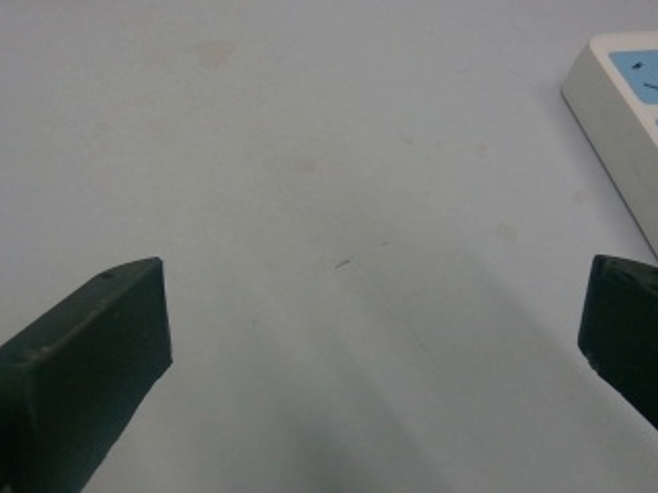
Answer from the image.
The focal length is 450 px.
Need depth of the spot at pixel (482, 21) from the camera.
Roughly 25.6 centimetres
Farther one, the spot at pixel (451, 66) or the spot at pixel (290, 337)?
The spot at pixel (451, 66)
I need the actual distance from the spot at pixel (290, 337) to the spot at pixel (482, 21), not the on-screen one.
Roughly 21.6 centimetres
Is the spot at pixel (327, 436) or the spot at pixel (200, 253) the nearer one?
The spot at pixel (327, 436)
Guess how far the spot at pixel (1, 175) is from the lens.
Roughly 18.4 centimetres
